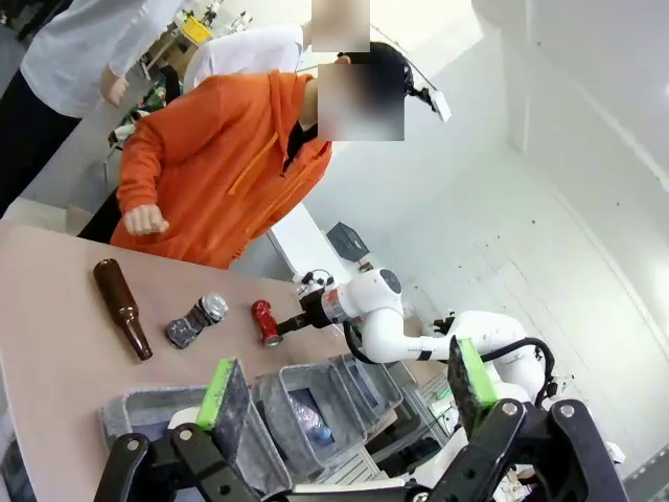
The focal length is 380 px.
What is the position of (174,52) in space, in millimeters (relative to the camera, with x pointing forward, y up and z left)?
(3605, 2339, 1860)

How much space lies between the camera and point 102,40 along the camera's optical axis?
66.4 centimetres

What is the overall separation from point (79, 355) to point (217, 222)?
498mm

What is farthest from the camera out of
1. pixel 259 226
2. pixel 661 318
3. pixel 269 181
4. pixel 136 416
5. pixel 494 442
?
pixel 661 318

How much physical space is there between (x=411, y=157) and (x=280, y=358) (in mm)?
2284

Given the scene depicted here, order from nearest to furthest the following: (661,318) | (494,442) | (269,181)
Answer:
1. (494,442)
2. (269,181)
3. (661,318)

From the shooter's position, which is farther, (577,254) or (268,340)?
(577,254)

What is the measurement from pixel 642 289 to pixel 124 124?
4.196 m

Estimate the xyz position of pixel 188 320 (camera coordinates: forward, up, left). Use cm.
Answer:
(66.9, -11.9, 27.9)

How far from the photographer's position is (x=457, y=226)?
3544 millimetres

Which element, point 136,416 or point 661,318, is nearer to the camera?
point 136,416

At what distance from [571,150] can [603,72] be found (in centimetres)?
104.8

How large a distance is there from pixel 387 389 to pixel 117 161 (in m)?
2.212

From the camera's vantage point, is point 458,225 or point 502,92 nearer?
point 502,92

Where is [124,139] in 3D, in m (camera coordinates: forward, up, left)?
(2.015, 0.732, 1.315)

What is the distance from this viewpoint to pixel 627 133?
1550 millimetres

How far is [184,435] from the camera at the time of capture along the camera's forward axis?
93 mm

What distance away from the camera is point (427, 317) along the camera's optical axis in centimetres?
354.8

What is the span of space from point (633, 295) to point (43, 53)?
4144mm

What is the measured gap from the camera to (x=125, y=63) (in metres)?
0.592

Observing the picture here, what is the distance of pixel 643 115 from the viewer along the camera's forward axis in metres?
1.316

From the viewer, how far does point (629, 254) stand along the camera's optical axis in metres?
2.448

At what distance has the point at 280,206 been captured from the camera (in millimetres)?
1005
